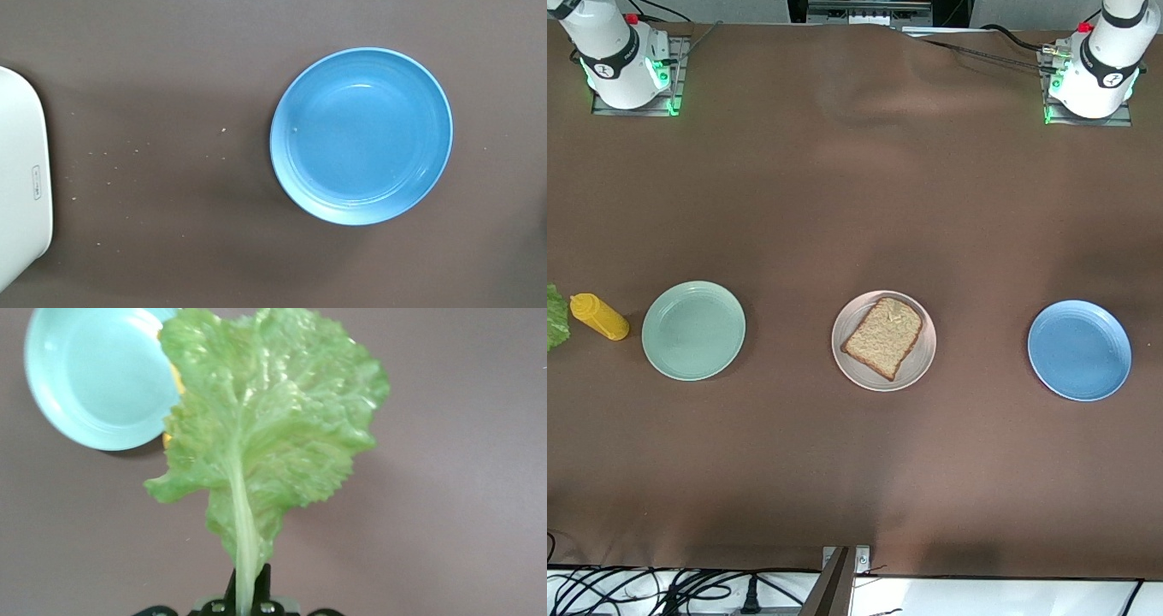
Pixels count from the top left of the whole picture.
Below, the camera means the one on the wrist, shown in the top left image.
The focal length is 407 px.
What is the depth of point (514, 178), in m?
0.481
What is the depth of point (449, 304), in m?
0.536
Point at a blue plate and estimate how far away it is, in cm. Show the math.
Position in the image: (361, 137)
Edges: (294, 203), (426, 71)
Apparent size = sqrt((426 - 294)**2 + (203 - 71)**2) = 187 px
Physical size ~ 19.7 cm
Distance = focal length * physical size / apparent size = 407 * 19.7 / 187 = 42.9 cm
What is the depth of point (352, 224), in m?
0.469
